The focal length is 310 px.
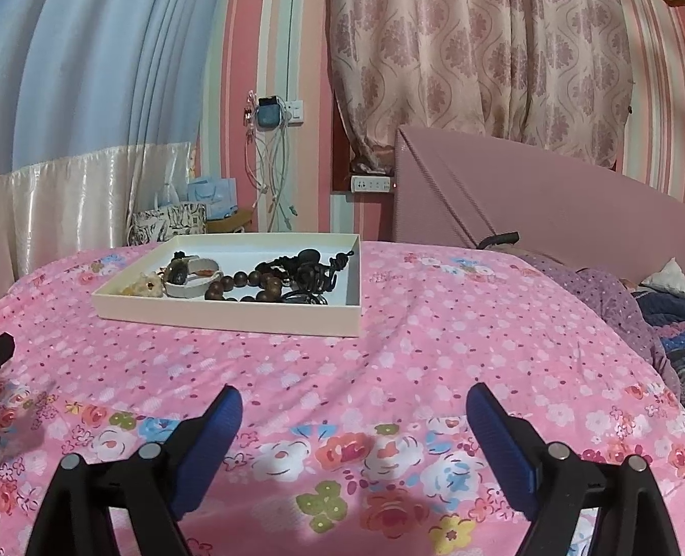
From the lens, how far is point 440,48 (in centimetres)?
89.2

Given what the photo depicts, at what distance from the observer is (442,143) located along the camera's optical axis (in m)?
0.998

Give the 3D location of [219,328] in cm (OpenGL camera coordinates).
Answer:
(-12.5, -5.0, -29.9)

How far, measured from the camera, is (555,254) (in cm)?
104.9

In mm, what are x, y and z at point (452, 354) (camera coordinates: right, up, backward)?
(98, -68, -262)

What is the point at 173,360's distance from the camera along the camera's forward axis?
0.814 ft

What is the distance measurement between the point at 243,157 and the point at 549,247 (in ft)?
4.067

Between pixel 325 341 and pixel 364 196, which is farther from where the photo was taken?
pixel 364 196

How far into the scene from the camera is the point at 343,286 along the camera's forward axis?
39.7cm

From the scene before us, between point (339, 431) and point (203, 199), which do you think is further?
point (203, 199)

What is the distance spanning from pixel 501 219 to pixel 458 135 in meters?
0.345

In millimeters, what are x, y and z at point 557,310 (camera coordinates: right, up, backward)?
(275, -38, -335)

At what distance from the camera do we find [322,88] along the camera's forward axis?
3.279 feet

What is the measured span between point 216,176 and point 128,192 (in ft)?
1.575

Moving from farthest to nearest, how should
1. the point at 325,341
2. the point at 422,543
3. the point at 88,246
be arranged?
the point at 88,246
the point at 325,341
the point at 422,543

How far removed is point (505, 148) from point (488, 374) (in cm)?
107.2

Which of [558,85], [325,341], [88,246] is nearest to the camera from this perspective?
[325,341]

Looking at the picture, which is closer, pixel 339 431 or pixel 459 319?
pixel 339 431

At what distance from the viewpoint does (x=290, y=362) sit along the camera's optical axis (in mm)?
258

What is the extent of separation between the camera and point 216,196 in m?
1.082

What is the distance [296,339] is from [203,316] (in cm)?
9.9

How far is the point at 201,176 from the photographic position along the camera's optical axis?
44.63 inches

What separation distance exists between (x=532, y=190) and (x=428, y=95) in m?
0.526
